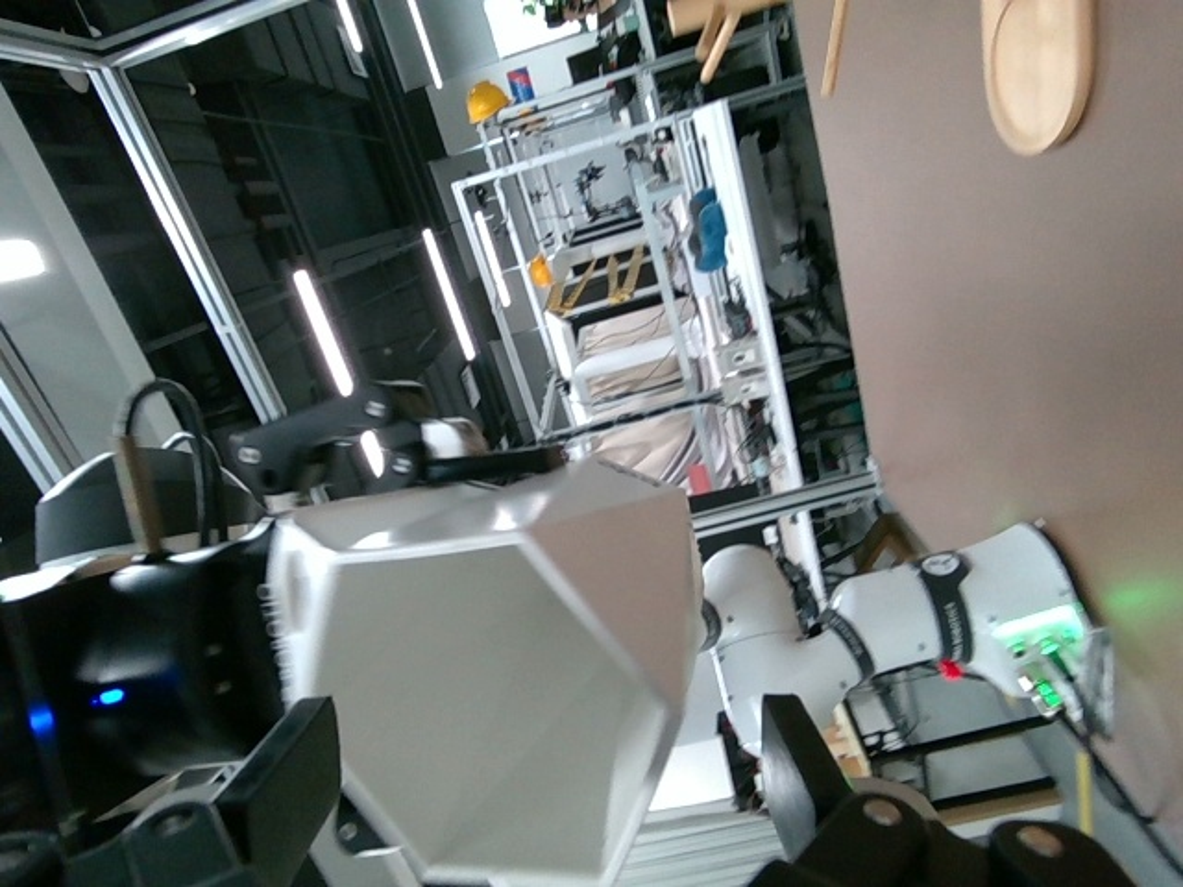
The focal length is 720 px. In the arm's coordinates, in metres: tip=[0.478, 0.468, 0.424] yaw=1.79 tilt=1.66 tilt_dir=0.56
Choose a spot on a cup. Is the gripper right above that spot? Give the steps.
Cup: pixel (481, 682)
Spot straight below the gripper: (646, 686)
Error right in the image ≈ 0.002 m
Error up in the image ≈ -0.015 m
Image right, in the arm's axes = (cos(yaw), sin(yaw)) = (cos(1.79), sin(1.79)) = (-0.217, 0.976)
Image up, in the arm's axes = (-sin(yaw), cos(yaw)) = (-0.976, -0.217)
Move = error right × image right + error up × image up = 0.002 × (-0.217, 0.976) + (-0.015) × (-0.976, -0.217) = (0.014, 0.005) m
Goal = tip + move = (0.478, 0.468) + (0.014, 0.005) = (0.492, 0.473) m
Length of the move = √(0.014² + 0.005²) = 0.015 m
Lined up (within 0.02 m)? 0.015 < 0.02, so yes
